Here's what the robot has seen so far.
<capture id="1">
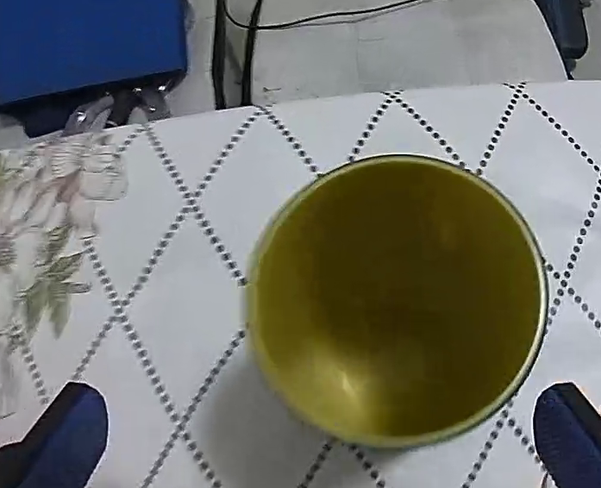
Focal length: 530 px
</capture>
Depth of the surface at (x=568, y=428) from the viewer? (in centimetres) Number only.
9.2

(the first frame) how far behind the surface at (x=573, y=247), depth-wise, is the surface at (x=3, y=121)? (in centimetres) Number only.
51.1

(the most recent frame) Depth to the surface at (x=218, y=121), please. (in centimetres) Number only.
27.4

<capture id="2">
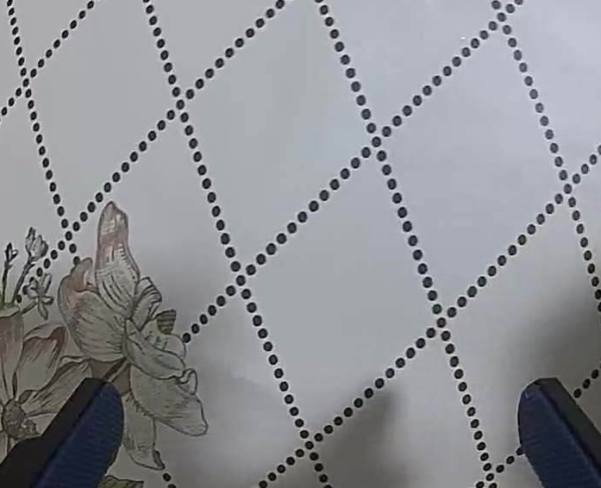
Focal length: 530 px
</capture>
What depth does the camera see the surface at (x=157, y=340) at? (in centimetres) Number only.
18.2

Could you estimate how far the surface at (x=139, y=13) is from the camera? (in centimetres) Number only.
17.4

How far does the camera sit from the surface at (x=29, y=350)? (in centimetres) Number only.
18.9

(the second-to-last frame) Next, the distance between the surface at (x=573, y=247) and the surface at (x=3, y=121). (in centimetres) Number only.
81.0

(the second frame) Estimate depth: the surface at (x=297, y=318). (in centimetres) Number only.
17.6

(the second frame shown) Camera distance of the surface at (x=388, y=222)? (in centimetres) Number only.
17.1

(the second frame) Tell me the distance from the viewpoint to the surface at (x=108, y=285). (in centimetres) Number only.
18.3

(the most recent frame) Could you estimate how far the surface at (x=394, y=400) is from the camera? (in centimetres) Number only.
17.4

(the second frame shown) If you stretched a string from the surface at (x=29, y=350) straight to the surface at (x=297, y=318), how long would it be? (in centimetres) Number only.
10.9

